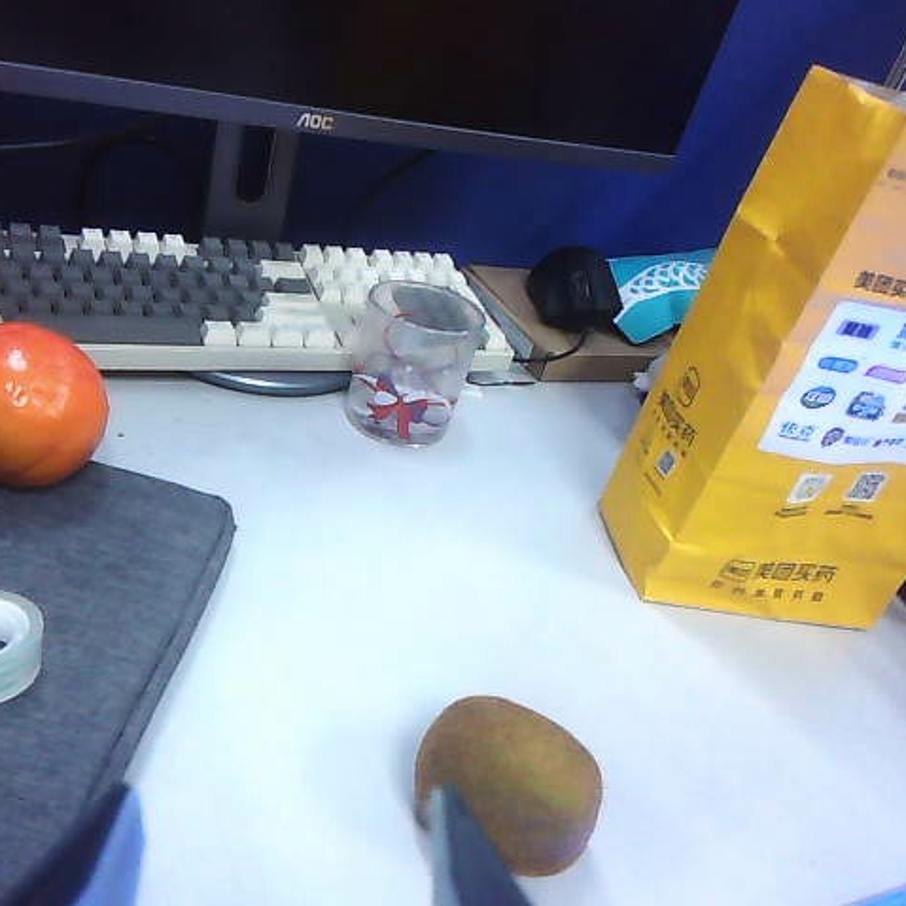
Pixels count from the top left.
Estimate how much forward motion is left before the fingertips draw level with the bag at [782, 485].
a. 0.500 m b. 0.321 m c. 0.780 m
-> b
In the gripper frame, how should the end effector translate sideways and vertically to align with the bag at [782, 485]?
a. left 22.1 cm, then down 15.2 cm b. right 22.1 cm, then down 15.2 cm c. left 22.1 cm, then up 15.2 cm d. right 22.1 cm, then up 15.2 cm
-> b
